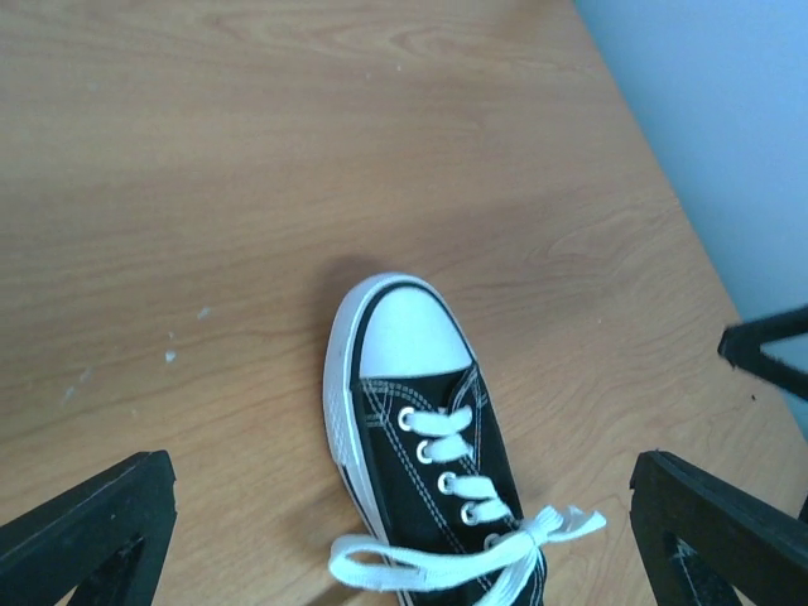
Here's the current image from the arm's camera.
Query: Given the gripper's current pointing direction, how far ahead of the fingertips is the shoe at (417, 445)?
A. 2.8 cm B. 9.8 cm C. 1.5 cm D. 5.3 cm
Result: B. 9.8 cm
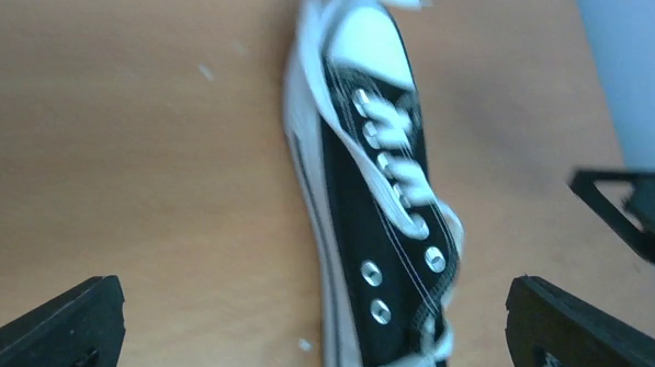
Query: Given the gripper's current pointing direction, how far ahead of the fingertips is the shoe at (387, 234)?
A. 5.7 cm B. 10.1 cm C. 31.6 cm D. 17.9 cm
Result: B. 10.1 cm
